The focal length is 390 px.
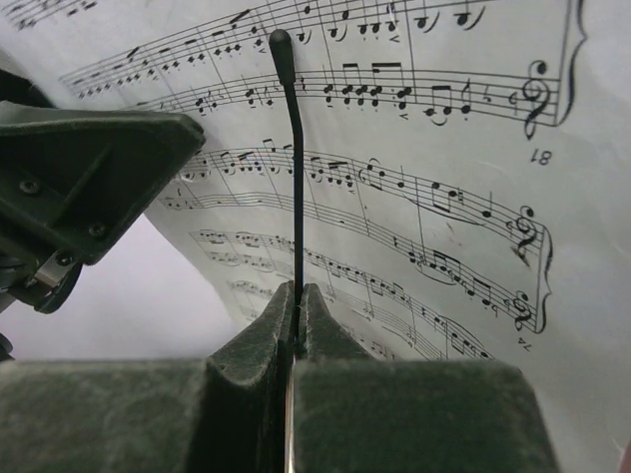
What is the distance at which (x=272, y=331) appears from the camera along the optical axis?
0.095 m

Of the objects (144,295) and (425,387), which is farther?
(144,295)

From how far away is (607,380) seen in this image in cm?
11.9

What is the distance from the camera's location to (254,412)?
0.158ft

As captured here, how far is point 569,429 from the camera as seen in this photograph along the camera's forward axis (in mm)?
140

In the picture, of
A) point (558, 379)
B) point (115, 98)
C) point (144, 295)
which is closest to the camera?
point (558, 379)

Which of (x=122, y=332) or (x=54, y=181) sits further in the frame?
(x=122, y=332)

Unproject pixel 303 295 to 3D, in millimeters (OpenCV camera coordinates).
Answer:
(-4, 19, 128)

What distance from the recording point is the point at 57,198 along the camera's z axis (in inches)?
6.63

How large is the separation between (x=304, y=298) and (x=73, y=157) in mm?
110

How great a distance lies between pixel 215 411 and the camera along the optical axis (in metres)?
0.040

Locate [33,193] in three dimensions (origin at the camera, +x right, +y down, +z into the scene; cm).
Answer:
(-11.8, -1.8, 16.3)

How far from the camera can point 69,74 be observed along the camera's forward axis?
0.155m

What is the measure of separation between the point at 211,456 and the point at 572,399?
0.142m

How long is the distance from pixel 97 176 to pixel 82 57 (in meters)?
0.045

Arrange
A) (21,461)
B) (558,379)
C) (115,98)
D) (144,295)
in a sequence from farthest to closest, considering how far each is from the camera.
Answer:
1. (144,295)
2. (115,98)
3. (558,379)
4. (21,461)

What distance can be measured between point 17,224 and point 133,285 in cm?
62.9

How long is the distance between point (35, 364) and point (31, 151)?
0.157 metres

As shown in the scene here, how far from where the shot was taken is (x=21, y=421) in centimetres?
3.1

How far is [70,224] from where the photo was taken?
0.557ft

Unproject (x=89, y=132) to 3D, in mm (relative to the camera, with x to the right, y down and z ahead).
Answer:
(-85, -39, 146)

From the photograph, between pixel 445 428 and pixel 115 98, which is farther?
pixel 115 98

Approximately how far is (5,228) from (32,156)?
3.7cm
